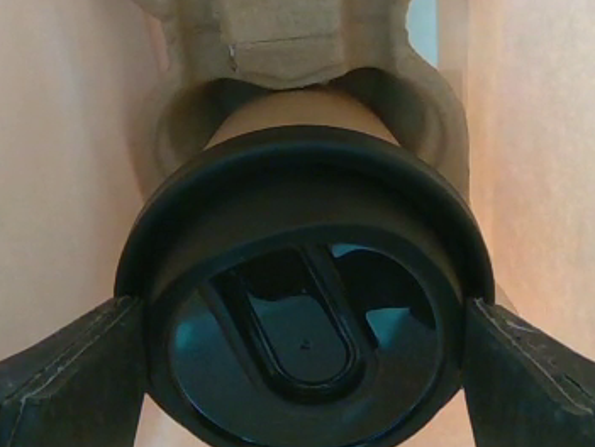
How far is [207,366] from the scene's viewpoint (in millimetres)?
137

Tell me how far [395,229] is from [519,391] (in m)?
0.036

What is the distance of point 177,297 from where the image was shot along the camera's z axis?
0.130 meters

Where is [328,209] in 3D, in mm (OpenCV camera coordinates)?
(6, -3, 126)

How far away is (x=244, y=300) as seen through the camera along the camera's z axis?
0.133 meters

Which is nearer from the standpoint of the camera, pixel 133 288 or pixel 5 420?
pixel 5 420

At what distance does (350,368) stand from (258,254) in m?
0.032

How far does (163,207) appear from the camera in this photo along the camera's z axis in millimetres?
138

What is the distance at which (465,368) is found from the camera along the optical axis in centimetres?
15.0

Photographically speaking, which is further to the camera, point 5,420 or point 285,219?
point 285,219

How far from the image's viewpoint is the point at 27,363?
10.5 cm

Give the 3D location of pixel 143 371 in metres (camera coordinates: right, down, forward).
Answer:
(-0.033, 0.032, 0.144)

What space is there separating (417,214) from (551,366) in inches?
1.64

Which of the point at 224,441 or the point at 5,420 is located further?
the point at 224,441

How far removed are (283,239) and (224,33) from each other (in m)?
0.097

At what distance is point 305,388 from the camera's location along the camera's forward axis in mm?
141

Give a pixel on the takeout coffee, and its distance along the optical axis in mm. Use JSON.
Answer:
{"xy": [302, 322], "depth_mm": 135}

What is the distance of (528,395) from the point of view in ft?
0.349
